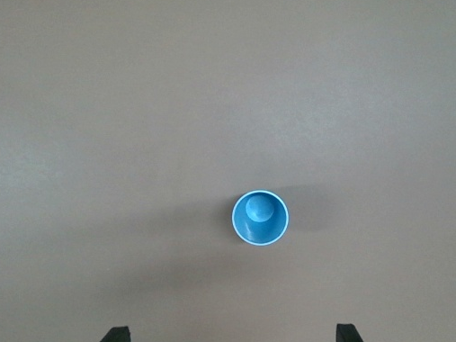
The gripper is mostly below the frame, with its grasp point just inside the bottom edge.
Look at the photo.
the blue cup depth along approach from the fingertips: 17 in
